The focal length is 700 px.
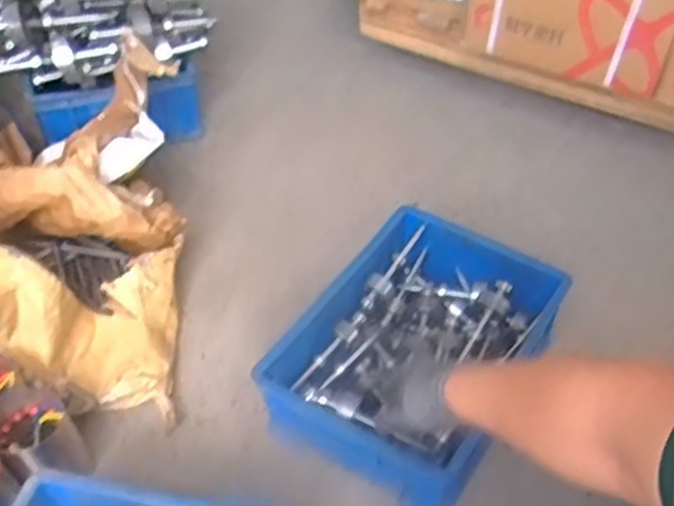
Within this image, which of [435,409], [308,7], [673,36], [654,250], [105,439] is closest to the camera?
[435,409]

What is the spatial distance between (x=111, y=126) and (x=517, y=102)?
746mm

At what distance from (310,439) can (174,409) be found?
0.746 ft

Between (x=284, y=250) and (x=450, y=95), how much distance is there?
500 millimetres

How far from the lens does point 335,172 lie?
1.397 meters

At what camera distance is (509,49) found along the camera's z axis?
1260 mm

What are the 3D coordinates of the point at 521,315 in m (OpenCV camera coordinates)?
(0.280, 0.095, 1.039)

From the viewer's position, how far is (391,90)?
59.17 inches

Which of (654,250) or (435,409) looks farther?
(654,250)

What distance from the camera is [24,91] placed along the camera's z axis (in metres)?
1.314

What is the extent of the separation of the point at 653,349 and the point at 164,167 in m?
0.966

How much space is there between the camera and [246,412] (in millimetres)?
991

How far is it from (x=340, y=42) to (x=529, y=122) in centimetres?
44.8

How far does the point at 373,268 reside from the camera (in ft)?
3.322

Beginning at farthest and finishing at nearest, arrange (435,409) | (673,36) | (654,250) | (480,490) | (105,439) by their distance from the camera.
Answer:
(654,250) → (673,36) → (105,439) → (480,490) → (435,409)

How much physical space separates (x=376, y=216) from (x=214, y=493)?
56.5 centimetres

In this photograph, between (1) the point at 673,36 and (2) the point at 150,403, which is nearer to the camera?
(2) the point at 150,403

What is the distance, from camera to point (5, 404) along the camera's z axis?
0.899m

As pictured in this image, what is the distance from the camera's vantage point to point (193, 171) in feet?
4.576

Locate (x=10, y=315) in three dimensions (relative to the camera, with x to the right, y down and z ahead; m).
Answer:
(-0.399, 0.083, 0.923)

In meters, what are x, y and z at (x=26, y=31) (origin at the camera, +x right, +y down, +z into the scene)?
(-0.458, -0.322, 1.185)

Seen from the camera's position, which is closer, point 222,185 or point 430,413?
point 430,413

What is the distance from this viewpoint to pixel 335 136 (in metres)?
1.475
